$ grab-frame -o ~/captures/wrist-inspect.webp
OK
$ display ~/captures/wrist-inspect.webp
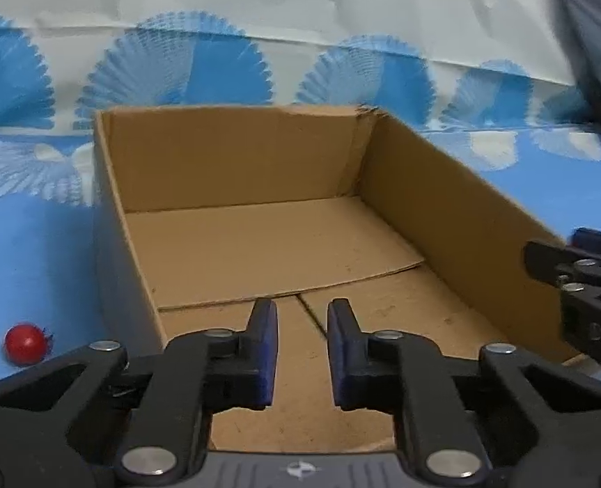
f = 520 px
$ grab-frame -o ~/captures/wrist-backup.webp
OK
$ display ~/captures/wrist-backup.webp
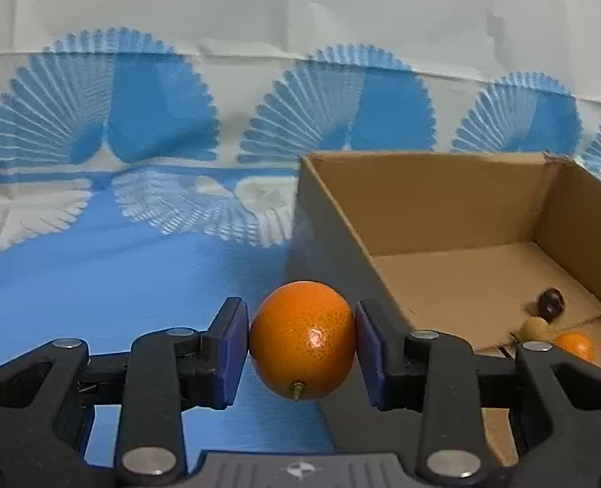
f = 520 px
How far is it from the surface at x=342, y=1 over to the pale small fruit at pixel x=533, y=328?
around 435 mm
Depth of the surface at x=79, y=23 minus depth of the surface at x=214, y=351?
around 383 mm
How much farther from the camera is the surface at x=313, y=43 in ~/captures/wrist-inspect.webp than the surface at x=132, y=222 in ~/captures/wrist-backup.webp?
183 mm
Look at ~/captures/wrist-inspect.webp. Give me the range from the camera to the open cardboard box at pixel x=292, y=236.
around 485 mm
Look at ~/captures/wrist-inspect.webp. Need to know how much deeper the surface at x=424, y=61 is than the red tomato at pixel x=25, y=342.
around 477 mm
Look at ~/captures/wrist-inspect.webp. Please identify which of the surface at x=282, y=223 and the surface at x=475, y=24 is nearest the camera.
the surface at x=282, y=223
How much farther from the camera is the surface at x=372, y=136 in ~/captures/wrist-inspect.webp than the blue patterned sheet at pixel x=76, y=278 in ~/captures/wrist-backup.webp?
97 mm
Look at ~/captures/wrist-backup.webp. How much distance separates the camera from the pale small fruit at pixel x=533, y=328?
around 389 mm
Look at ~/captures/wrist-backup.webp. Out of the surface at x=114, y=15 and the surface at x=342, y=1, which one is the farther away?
the surface at x=342, y=1
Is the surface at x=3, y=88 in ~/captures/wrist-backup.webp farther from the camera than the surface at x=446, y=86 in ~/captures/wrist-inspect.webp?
nope
